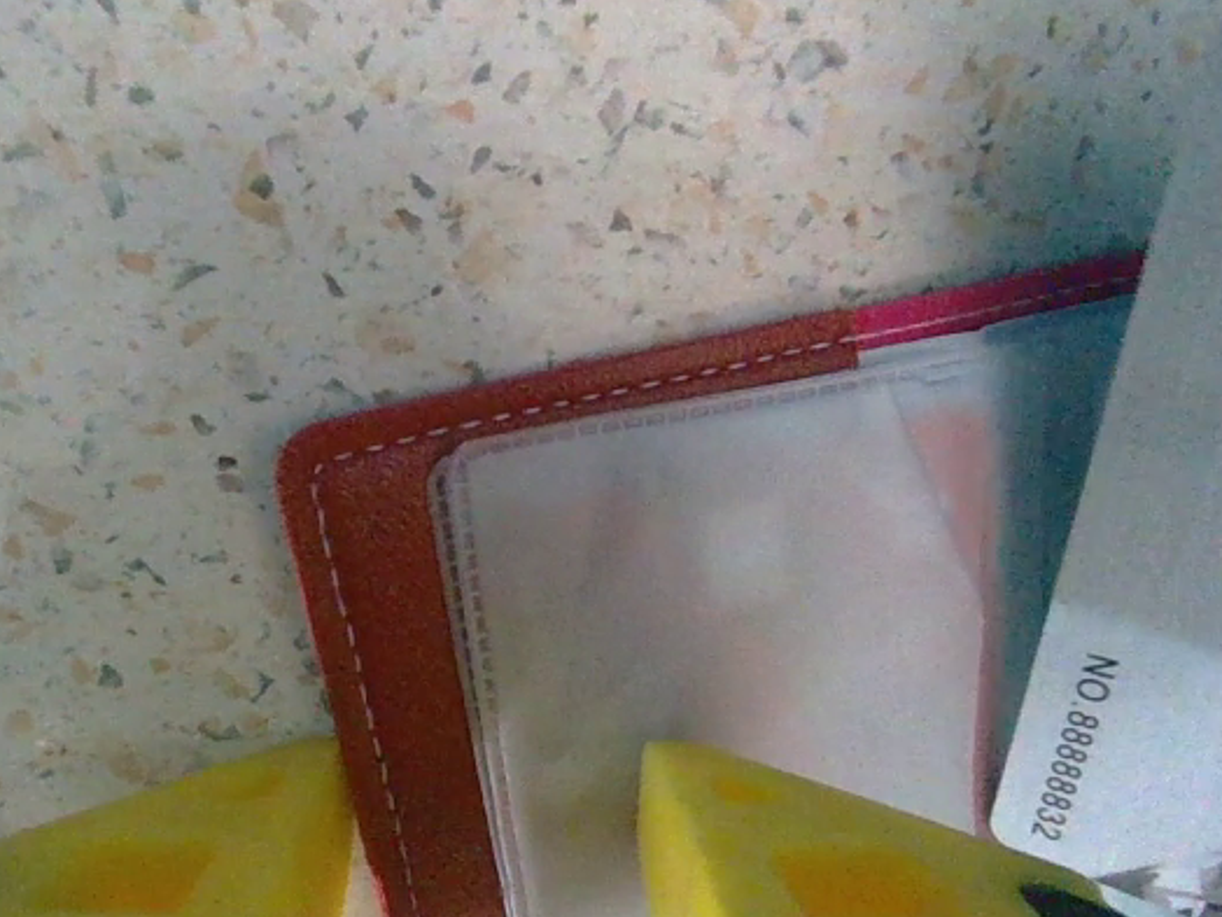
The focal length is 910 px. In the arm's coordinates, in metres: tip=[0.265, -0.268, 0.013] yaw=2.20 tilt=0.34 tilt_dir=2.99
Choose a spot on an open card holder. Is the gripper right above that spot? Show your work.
Open card holder: pixel (390, 596)
Where the gripper would land: (493, 783)
Offset right in the image ≈ -0.011 m
Offset up in the image ≈ 0.021 m
Image right, in the arm's axes = (cos(yaw), sin(yaw)) = (cos(2.20), sin(2.20)) = (-0.589, 0.808)
Image up, in the arm's axes = (-sin(yaw), cos(yaw)) = (-0.808, -0.589)
Move = offset right × image right + offset up × image up = -0.011 × (-0.589, 0.808) + 0.021 × (-0.808, -0.589) = (-0.010, -0.021) m
Target = tip + move = (0.265, -0.268) + (-0.010, -0.021) = (0.255, -0.289) m
Distance to move = √((-0.010)² + (-0.021)²) = 0.023 m
Lined up (within 0.02 m)? 0.023 ≥ 0.02, so no
